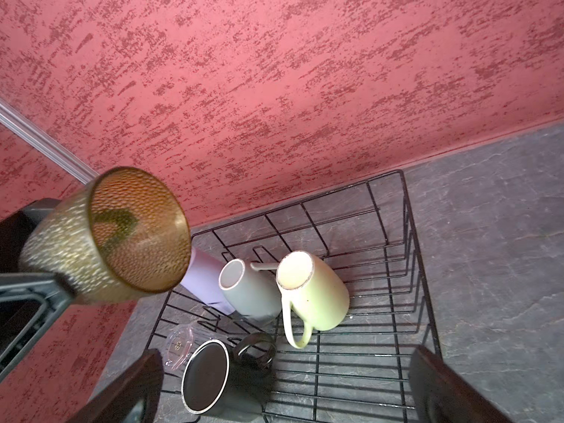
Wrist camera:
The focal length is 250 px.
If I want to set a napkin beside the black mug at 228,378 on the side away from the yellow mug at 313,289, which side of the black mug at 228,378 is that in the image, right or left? left
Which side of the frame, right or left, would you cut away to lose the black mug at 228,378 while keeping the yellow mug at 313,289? left
